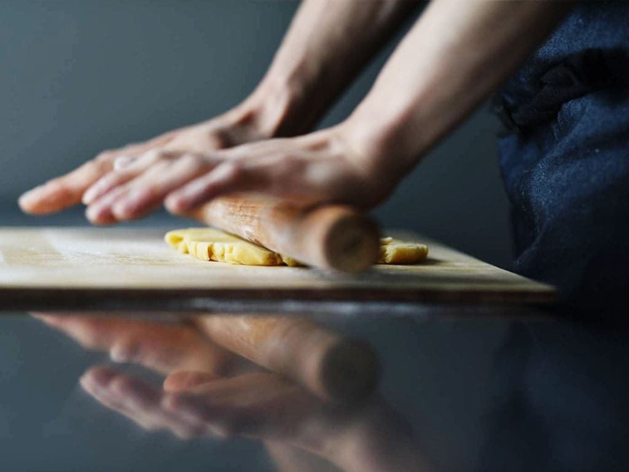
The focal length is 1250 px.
Tell me the distance between pixel (9, 305) and the dough scrap at (264, 256). Give it in mm. Roughly is fine. Answer: about 175 millimeters
What's the range from the camera to the wooden rolling pin at (298, 229) in mm? Roughly is fine. Answer: about 687 millimeters
Judging from the image, how far is pixel (327, 75) from the wooden rolling pin at (298, 229) in mm? Roughly is fine. Answer: about 341 millimeters
How much distance lies between pixel (615, 152) and pixel (101, 294), point to point in mm? Roughly is fine. Answer: about 327 millimeters
Order pixel (327, 75) and pixel (9, 305) by distance to the camera: which is closest? Answer: pixel (9, 305)
